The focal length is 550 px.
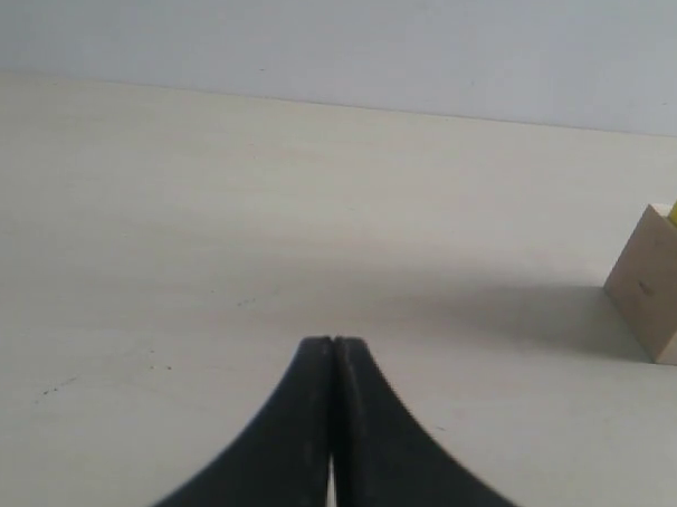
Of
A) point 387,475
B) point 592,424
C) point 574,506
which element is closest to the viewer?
point 387,475

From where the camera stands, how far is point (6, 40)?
1.946 ft

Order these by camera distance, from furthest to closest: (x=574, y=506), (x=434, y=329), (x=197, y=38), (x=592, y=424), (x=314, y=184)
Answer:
(x=197, y=38) → (x=314, y=184) → (x=434, y=329) → (x=592, y=424) → (x=574, y=506)

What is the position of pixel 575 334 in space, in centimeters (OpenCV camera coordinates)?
(16.8, 5.7, 39.6)

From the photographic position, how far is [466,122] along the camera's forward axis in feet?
2.211

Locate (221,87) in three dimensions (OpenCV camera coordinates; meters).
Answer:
(-0.137, -0.195, 0.639)

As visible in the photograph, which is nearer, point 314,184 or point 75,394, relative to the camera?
point 75,394

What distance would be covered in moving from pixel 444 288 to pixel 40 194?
0.328 meters

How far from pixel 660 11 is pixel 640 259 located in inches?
14.57

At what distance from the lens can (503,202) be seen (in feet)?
1.738

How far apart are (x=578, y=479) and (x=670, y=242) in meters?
0.173

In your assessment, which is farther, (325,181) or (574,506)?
(325,181)

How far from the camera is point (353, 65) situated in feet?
2.070

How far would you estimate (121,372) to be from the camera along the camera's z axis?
0.318 m

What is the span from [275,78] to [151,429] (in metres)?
0.453

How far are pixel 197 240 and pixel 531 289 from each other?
0.260 m

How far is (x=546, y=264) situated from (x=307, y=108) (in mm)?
331

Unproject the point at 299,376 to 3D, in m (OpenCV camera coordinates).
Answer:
(-0.007, 0.022, 0.097)

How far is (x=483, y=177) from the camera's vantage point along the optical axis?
0.568 metres

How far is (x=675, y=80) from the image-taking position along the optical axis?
66.4 cm

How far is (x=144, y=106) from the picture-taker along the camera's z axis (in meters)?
0.594

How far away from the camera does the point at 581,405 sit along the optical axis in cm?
34.5

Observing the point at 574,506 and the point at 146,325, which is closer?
the point at 574,506
